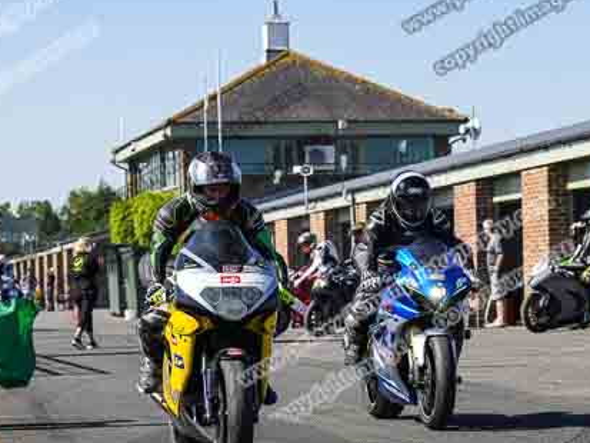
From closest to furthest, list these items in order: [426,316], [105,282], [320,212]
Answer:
1. [426,316]
2. [320,212]
3. [105,282]

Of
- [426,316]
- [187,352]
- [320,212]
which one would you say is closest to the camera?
[187,352]

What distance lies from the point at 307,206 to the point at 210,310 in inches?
1231

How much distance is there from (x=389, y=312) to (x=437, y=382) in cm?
82

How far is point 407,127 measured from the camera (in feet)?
251

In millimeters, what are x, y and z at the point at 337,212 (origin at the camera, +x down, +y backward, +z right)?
(-230, -37570, 1071)

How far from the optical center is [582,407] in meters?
11.7

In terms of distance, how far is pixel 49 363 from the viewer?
19619 millimetres

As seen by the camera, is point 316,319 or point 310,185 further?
point 310,185

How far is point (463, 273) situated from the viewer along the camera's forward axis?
10504 millimetres

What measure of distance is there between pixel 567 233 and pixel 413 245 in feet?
52.0

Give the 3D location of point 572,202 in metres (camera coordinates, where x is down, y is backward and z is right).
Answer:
(-0.33, -26.11, 4.79)

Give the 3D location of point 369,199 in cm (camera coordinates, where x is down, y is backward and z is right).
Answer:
(-50, -3429, 169)

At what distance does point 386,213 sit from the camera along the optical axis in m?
10.9

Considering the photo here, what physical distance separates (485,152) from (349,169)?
46.6 metres

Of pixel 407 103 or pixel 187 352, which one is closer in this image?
pixel 187 352

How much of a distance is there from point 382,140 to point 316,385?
6203 cm

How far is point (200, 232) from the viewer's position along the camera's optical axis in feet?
27.0

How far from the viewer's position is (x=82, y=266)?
23899 mm

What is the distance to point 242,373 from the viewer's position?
25.4 feet

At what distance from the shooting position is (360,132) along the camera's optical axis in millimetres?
76093

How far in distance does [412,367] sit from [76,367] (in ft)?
28.6

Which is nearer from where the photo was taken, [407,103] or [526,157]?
[526,157]
